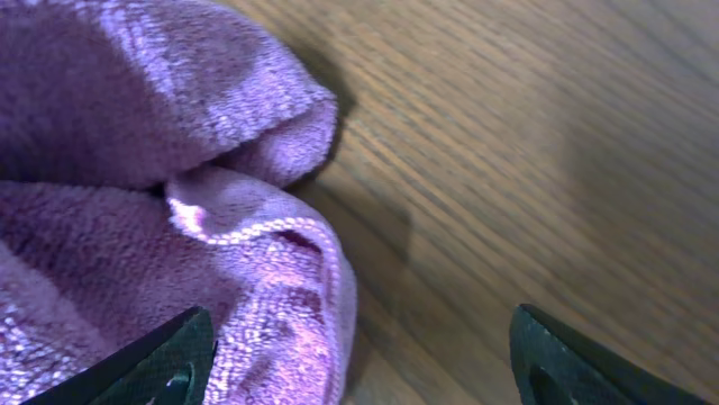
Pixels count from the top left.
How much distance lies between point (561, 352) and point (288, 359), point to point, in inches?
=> ~3.8 inches
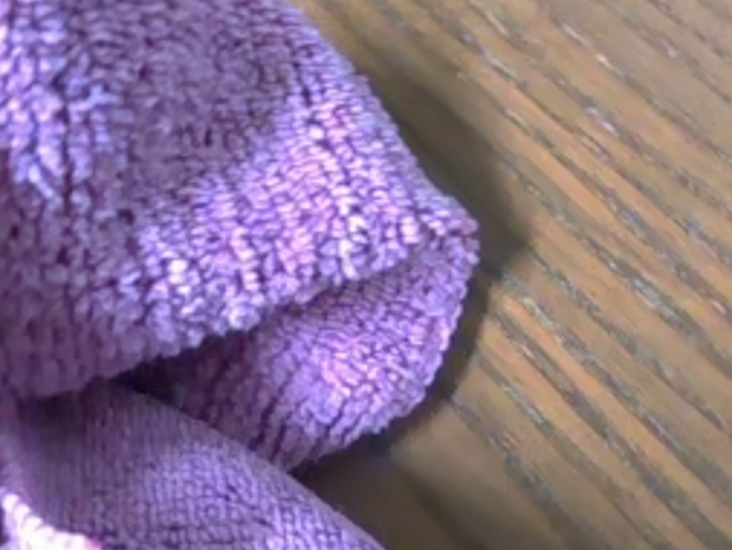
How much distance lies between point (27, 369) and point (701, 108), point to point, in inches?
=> ~4.3 inches
